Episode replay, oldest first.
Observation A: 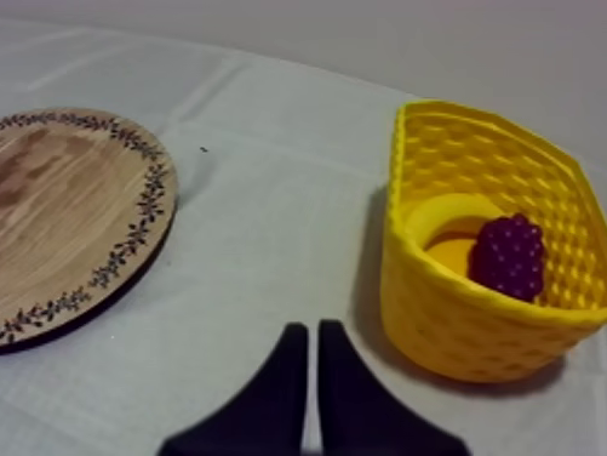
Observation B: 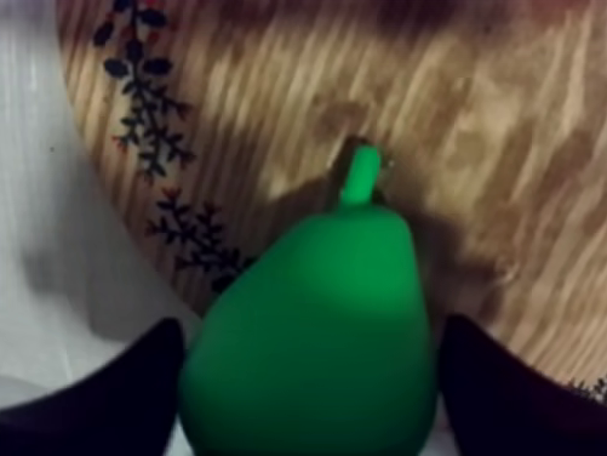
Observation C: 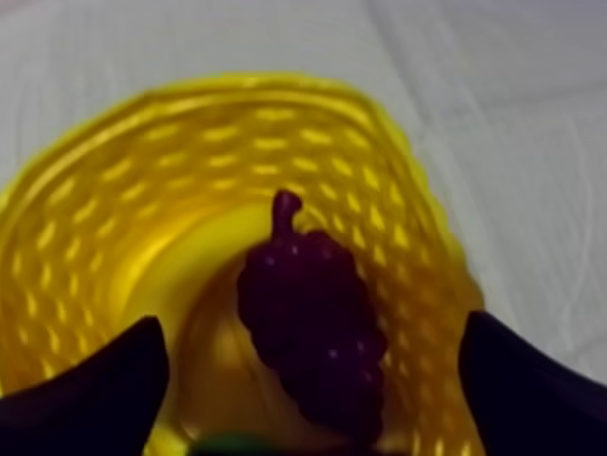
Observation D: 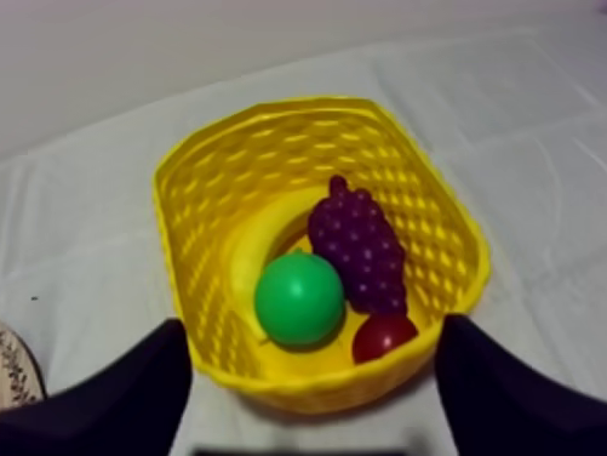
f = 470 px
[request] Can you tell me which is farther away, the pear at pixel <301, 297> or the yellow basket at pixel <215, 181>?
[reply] The yellow basket
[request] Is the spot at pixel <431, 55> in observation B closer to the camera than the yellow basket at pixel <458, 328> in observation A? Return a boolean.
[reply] True
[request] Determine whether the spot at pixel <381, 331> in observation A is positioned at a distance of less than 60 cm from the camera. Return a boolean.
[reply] True
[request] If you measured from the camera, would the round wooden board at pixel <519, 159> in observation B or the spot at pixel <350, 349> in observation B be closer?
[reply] The spot at pixel <350, 349> in observation B
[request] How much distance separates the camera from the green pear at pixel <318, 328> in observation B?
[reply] 9.1 cm
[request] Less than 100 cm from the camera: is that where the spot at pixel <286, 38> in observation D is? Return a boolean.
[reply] True
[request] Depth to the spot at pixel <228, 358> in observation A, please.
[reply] 30.6 cm
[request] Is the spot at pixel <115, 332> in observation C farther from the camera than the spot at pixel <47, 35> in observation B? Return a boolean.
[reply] True
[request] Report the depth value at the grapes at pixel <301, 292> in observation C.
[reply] 21.8 cm
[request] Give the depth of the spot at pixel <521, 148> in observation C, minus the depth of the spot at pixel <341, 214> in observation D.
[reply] -5.1 cm
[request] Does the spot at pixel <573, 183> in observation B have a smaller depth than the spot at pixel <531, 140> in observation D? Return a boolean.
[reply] True
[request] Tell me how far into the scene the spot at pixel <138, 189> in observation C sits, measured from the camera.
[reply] 22.5 cm
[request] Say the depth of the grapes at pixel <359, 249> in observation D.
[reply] 34.2 cm
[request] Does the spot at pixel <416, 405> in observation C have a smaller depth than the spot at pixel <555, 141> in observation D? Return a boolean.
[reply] True
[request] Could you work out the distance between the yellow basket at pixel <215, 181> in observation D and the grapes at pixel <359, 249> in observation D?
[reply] 12.6 cm
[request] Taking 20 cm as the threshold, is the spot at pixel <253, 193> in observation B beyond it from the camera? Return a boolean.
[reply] False
